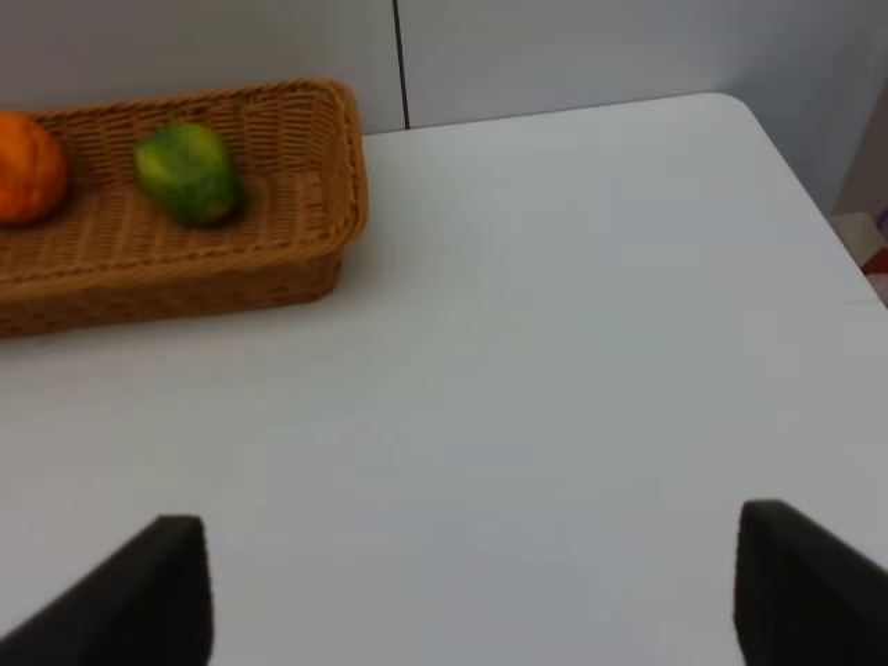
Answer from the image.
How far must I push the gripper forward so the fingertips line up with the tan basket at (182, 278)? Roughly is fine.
The tan basket is 0.36m ahead.
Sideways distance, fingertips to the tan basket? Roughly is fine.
0.15m left.
